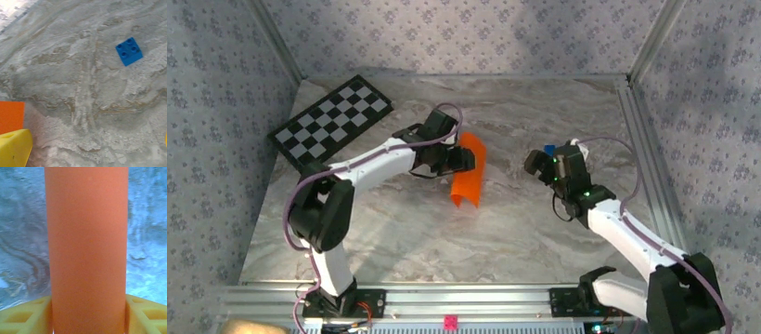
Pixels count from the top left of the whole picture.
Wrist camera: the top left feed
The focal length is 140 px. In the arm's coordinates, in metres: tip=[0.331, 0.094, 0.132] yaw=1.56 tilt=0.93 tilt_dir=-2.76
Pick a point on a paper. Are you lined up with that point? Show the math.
Paper: at (3, 116)
Spot straight below the gripper: (137, 136)
Gap right in the picture ≈ -0.196 m
Gap up in the picture ≈ 0.035 m
Picture right, in the arm's axes = (cos(yaw), sin(yaw)) = (cos(1.56), sin(1.56)) = (0.011, 1.000)
Picture up, in the arm's axes = (-sin(yaw), cos(yaw)) = (-1.000, 0.011)
Move = gap right × picture right + gap up × picture up = -0.196 × (0.011, 1.000) + 0.035 × (-1.000, 0.011) = (-0.037, -0.196) m
Goal = tip + move = (0.331, 0.094) + (-0.037, -0.196) = (0.294, -0.102) m
Distance to move = √((-0.037)² + (-0.196)²) = 0.199 m
Lined up (within 0.02 m)? 0.199 ≥ 0.02, so no
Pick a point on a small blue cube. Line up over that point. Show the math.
Small blue cube: at (129, 51)
Spot straight below the gripper: (137, 136)
Gap right in the picture ≈ 0.010 m (as if seen from straight overhead; perspective puts the point's pixel left of the landing spot)
Gap up in the picture ≈ 0.120 m
Picture right, in the arm's axes = (cos(yaw), sin(yaw)) = (cos(1.56), sin(1.56)) = (0.011, 1.000)
Picture up, in the arm's axes = (-sin(yaw), cos(yaw)) = (-1.000, 0.011)
Move = gap right × picture right + gap up × picture up = 0.010 × (0.011, 1.000) + 0.120 × (-1.000, 0.011) = (-0.120, 0.011) m
Goal = tip + move = (0.331, 0.094) + (-0.120, 0.011) = (0.211, 0.105) m
Distance to move = √((-0.120)² + 0.011²) = 0.121 m
Lined up before moving (within 0.02 m)? 0.121 ≥ 0.02, so no
